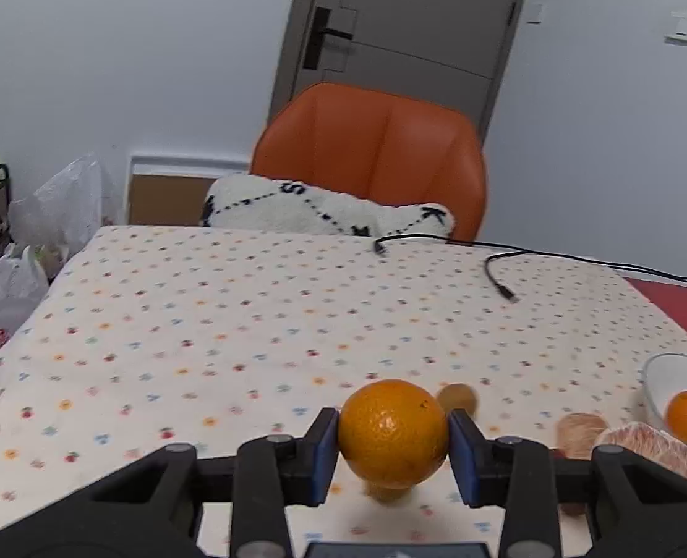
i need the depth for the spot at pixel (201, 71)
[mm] 1448
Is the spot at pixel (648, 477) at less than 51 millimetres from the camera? no
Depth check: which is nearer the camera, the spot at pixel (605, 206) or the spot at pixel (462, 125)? spot at pixel (462, 125)
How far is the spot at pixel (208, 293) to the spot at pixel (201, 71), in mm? 1367
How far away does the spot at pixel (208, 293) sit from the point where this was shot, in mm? 370
